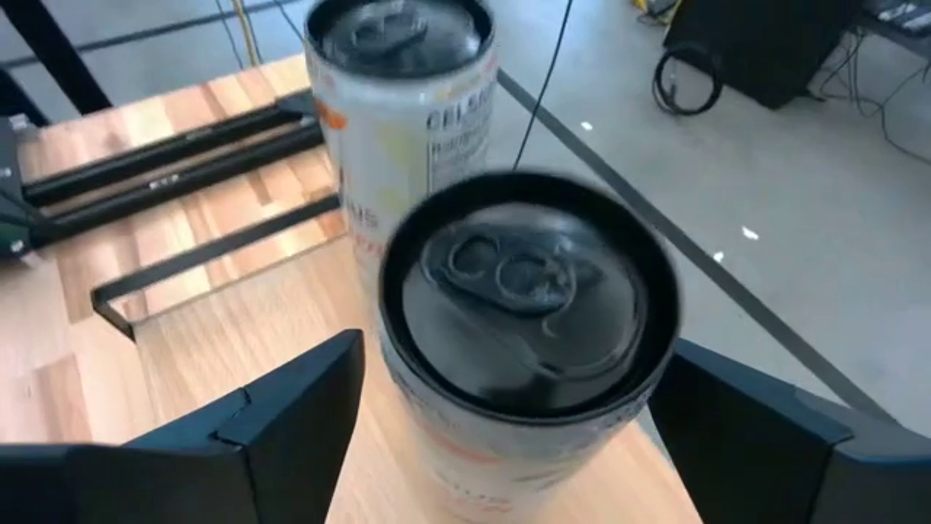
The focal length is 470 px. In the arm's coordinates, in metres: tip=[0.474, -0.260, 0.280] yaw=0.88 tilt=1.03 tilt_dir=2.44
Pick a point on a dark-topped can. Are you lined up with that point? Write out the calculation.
Dark-topped can: pixel (512, 342)
Where the gripper would land, going straight down: (507, 345)
Error right in the image ≈ -0.002 m
Error up in the image ≈ -0.012 m
Image right, in the arm's axes = (cos(yaw), sin(yaw)) = (cos(0.88), sin(0.88)) = (0.637, 0.771)
Image up, in the arm's axes = (-sin(yaw), cos(yaw)) = (-0.771, 0.637)
Move = error right · image right + error up · image up = -0.002 · (0.637, 0.771) + (-0.012) · (-0.771, 0.637) = (0.008, -0.009) m
New position = tip + move = (0.474, -0.260) + (0.008, -0.009) = (0.482, -0.269) m
Length of the move = √(0.008² + (-0.009)²) = 0.012 m
Lined up (within 0.02 m)? 0.012 < 0.02, so yes
